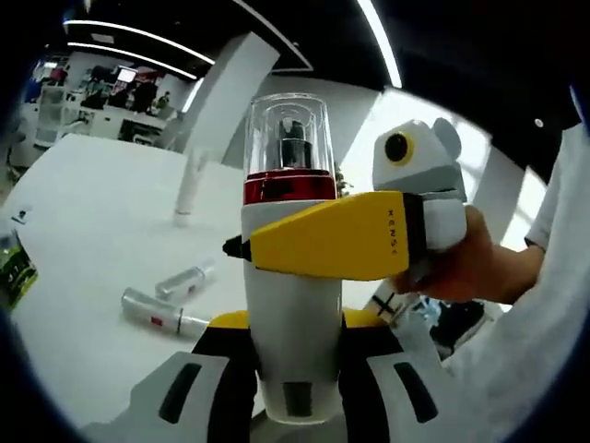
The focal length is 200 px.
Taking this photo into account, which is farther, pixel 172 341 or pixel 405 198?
pixel 172 341

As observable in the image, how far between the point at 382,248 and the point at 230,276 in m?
0.343

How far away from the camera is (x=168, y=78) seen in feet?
10.743

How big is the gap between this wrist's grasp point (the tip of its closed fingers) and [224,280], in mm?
247

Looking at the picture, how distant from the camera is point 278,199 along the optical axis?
71 mm

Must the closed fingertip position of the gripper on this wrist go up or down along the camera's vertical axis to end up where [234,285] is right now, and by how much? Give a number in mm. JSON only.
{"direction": "down", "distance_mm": 65}

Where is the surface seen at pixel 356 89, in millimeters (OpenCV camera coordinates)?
(911, -2085, 2477)

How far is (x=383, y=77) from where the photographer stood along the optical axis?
7.335 feet

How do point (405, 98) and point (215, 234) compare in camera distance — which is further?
point (405, 98)

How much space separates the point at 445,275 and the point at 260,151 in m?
0.141

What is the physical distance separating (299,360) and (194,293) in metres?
0.253

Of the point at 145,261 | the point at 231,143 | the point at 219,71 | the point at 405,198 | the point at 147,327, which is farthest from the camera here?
the point at 231,143

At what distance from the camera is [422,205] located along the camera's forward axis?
0.218 ft

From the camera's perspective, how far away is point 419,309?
3.909ft

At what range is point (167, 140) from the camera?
1500 mm

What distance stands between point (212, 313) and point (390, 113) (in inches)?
115.95

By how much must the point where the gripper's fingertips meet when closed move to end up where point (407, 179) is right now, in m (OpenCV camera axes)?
(0.082, -0.081, 0.001)

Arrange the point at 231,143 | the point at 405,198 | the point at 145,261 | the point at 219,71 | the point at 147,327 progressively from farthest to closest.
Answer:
the point at 231,143 → the point at 219,71 → the point at 145,261 → the point at 147,327 → the point at 405,198

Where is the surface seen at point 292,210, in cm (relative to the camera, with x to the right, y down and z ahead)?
(-0.2, -0.4, 7.0)

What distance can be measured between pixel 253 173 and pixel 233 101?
312.7cm

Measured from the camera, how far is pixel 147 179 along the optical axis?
0.480 m

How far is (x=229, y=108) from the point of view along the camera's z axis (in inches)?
97.31

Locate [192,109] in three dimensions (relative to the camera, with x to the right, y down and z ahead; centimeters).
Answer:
(-162.4, -171.2, 231.0)

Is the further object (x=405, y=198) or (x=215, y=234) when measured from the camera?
(x=215, y=234)

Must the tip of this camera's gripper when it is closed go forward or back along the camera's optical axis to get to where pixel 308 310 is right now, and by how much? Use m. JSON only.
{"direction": "back", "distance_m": 0.054}

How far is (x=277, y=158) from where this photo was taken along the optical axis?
75 millimetres

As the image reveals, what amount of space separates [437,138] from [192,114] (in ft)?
10.311
